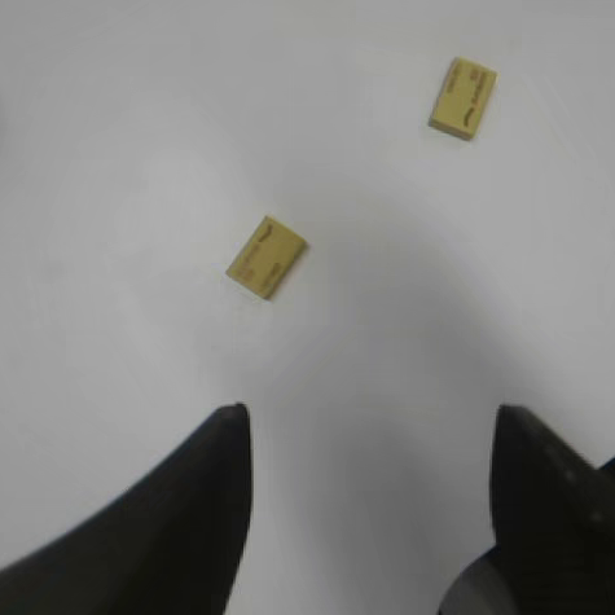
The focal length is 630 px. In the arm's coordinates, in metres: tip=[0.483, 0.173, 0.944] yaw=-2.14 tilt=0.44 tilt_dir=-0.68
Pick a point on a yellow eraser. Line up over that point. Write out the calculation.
Yellow eraser: at (469, 83)
Going straight down, the gripper lands at: (342, 371)
Offset right in the picture ≈ 0.059 m
Offset up in the picture ≈ 0.138 m
Picture right, in the arm's axes = (cos(yaw), sin(yaw)) = (cos(-2.14), sin(-2.14)) = (-0.539, -0.842)
Picture up, in the arm's axes = (-sin(yaw), cos(yaw)) = (0.842, -0.539)
Move = offset right * picture right + offset up * picture up = 0.059 * (-0.539, -0.842) + 0.138 * (0.842, -0.539) = (0.084, -0.124) m
Target = tip + move = (0.483, 0.173) + (0.084, -0.124) = (0.567, 0.049) m
Distance to move = sqrt(0.084^2 + (-0.124)^2) = 0.150 m
Lined up before moving (within 0.02 m)? 0.150 >= 0.02, so no
